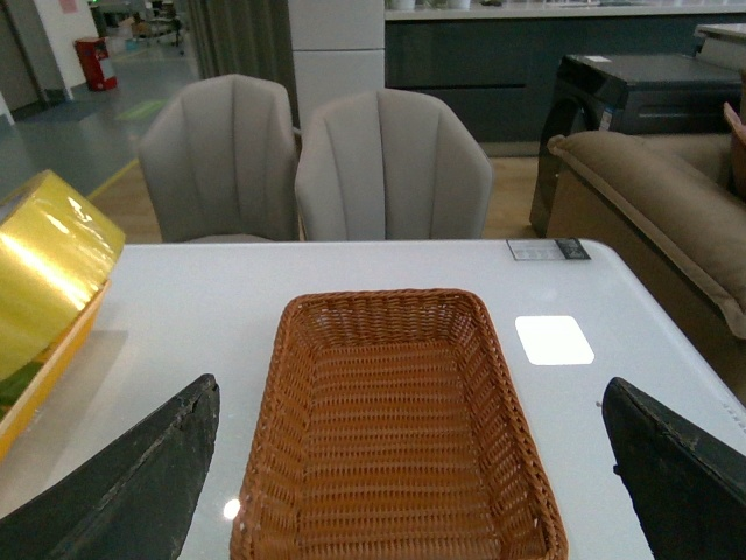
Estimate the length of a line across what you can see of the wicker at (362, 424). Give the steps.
True span ≈ 24.0 cm
Edges: (257, 424), (526, 424)
Span in pixels = 526 - 257 = 269 px
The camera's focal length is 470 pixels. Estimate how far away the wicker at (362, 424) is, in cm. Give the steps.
Distance from the camera = focal length * true span / span in pixels = 470 * 24.0 / 269 = 41.9 cm
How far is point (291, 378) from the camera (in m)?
0.489
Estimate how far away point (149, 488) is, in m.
0.073
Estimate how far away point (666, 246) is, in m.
1.030
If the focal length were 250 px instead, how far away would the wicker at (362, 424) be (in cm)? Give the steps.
Distance from the camera = focal length * true span / span in pixels = 250 * 24.0 / 269 = 22.3 cm
